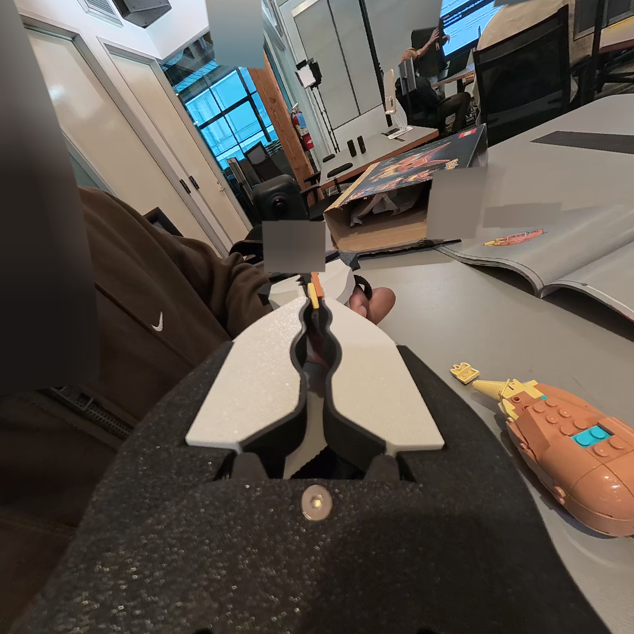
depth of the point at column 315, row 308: 13.4 centimetres
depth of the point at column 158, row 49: 327.3 centimetres
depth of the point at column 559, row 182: 41.0 centimetres
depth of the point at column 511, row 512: 5.3 centimetres
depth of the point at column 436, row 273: 36.5 centimetres
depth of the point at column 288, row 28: 498.9 centimetres
